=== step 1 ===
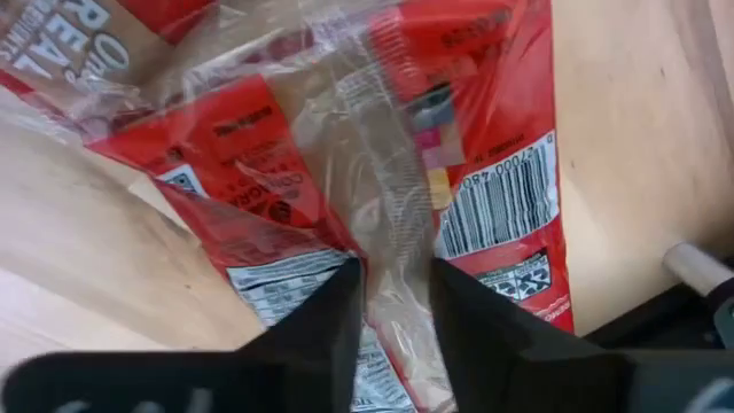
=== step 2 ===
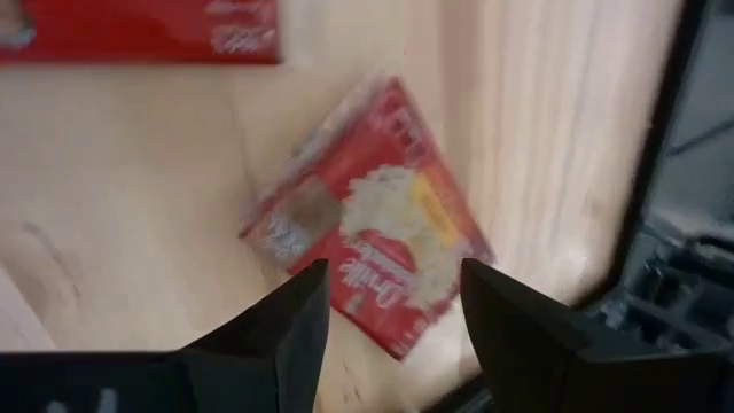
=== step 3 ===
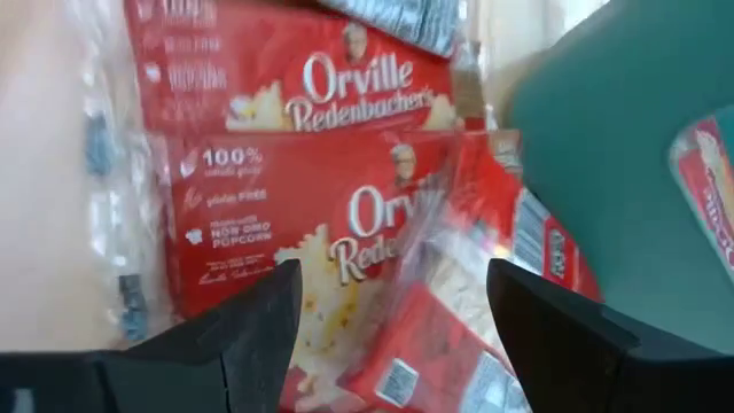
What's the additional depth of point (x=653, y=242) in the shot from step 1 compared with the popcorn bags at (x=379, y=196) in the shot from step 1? about 38 millimetres
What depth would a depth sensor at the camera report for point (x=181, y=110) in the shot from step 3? about 111 millimetres
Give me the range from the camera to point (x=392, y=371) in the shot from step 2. about 263 millimetres
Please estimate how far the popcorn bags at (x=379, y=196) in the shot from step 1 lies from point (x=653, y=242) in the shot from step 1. about 110 millimetres
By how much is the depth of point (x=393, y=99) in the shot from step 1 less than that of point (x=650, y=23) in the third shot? 58 millimetres
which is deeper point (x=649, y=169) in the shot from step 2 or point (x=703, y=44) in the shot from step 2 point (x=649, y=169) in the shot from step 2
